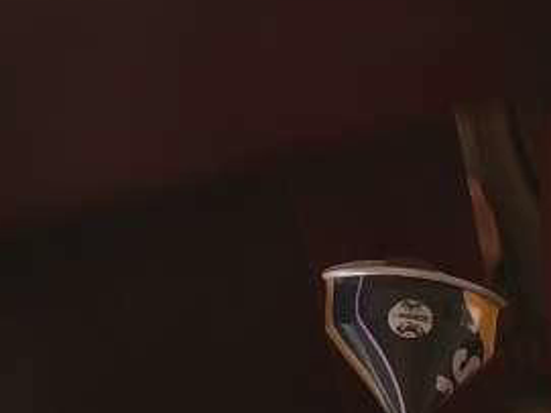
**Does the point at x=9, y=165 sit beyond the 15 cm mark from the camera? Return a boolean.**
True

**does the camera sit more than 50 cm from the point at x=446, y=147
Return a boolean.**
True

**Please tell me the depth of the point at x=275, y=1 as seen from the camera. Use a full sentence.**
Seen from the camera, the point at x=275, y=1 lies at a depth of 34.6 cm.

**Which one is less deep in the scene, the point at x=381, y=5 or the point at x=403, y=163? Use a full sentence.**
When the point at x=381, y=5 and the point at x=403, y=163 are compared by distance to the camera, the closer is the point at x=381, y=5.

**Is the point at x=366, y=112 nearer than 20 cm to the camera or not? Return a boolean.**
False

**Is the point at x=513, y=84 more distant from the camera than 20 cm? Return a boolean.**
True

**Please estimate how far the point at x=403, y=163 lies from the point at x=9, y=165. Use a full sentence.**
A string stretched from the point at x=403, y=163 to the point at x=9, y=165 would measure 51.9 cm.

